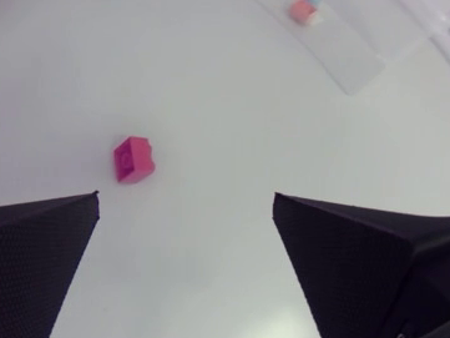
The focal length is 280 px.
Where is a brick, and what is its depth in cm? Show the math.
Location: (134, 159)
Edges: (128, 138), (137, 180)
Size in the image = sqrt((137 - 128)^2 + (180 - 138)^2) = 43 px
True size: about 3.7 cm
Distance = focal length * true size / size in the image = 280 * 3.7 / 43 = 24.1 cm
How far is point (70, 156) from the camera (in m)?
0.26
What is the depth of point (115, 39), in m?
0.33
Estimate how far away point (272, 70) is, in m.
0.33
